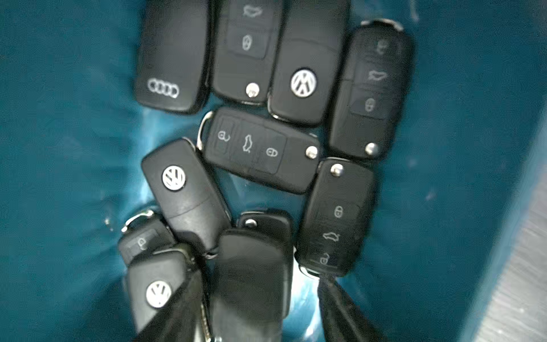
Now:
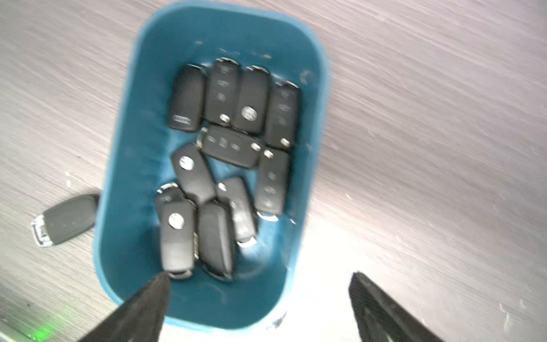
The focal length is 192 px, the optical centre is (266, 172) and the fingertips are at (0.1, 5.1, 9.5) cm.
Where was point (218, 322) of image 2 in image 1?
out of view
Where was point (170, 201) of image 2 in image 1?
[146, 254]
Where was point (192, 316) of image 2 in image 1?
out of view
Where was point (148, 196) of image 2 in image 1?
[106, 234]
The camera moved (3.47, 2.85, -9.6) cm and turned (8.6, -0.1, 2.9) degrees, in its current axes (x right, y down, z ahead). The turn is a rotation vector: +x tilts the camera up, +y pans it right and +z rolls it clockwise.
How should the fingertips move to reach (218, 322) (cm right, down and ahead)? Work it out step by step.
Same point in image 1: out of view, so can't triangulate
Estimated depth ≈ 15.3 cm
Right of the camera ≈ -3.8 cm
Down from the camera ≈ 11.2 cm
From the fingertips = (right, down, depth) - fingertips = (-3.8, 11.2, 15.3) - (0.1, 5.1, 9.5) = (-3.9, 6.1, 5.8) cm
Between the fingers? no
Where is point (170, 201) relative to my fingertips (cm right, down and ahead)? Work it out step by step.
Same point in image 1: (146, 254)
Lens distortion: small
With the camera's turn undone = (146, 254) rotated by (-8.6, 0.1, -2.9) degrees = (142, 297)
Parallax in y = 297 - 201 = 96 px
Pixels from centre = 297 - 172 = 125 px
Depth = (focal length * move down - pixels from centre * move ahead) / parallax = (192 * 2.85 - 125 * (-9.6)) / 96 = (547.2 - (-1200)) / 96 = 1747.2 / 96 = 18.2 cm
Right of the camera = (x - centre x) * depth / focal length = (170 - 266) * 18.2 / 192 = -9.1 cm
Down from the camera = (y - centre y) * depth / focal length = (201 - 172) * 18.2 / 192 = 2.7 cm
From the fingertips = (right, down, depth) - fingertips = (-9.1, 2.7, 18.2) - (0.1, 5.1, 9.5) = (-9.2, -2.4, 8.7) cm
Between the fingers? no
